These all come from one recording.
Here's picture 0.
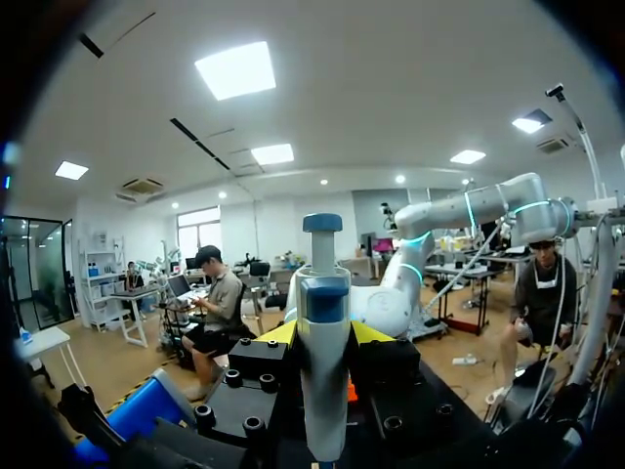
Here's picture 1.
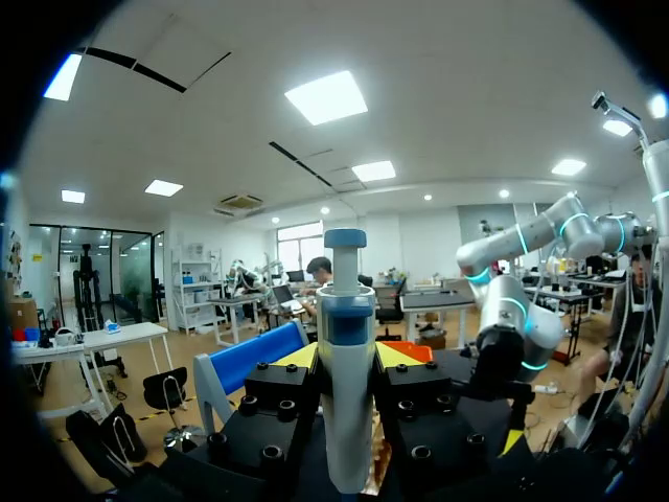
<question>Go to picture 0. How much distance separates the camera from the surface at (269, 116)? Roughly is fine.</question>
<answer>2.0 metres.</answer>
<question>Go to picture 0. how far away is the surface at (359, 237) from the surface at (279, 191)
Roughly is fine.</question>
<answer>2.4 metres.</answer>
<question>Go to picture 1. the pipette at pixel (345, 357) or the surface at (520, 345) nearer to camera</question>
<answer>The pipette at pixel (345, 357).</answer>
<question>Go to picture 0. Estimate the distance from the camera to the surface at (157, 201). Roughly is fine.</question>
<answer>3.4 metres.</answer>
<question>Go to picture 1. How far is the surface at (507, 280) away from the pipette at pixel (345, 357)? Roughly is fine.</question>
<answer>0.5 metres.</answer>
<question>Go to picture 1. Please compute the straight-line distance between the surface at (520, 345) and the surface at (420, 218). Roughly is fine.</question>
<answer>5.5 metres.</answer>
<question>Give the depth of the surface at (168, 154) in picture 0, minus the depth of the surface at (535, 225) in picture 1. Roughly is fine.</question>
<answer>1.6 metres.</answer>
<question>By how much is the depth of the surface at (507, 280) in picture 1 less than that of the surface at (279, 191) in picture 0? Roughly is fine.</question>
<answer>4.5 metres.</answer>
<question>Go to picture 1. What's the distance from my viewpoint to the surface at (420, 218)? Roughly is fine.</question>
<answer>5.3 metres.</answer>
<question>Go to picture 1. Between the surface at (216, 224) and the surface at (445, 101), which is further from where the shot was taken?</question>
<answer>The surface at (216, 224).</answer>
